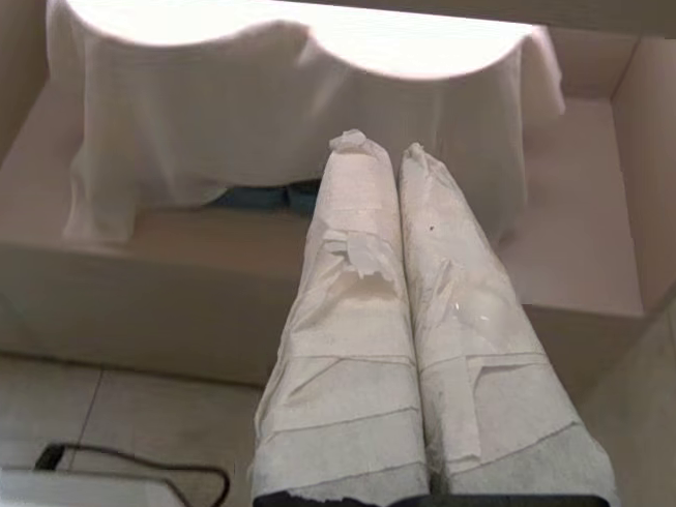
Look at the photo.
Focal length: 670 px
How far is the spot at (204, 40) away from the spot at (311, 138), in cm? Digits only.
14.6
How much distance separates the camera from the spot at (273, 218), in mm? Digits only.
838
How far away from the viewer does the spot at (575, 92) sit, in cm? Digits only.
96.7
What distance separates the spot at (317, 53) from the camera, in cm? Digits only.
64.8
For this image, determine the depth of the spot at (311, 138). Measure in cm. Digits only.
70.7
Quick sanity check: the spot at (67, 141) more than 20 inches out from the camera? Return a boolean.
True
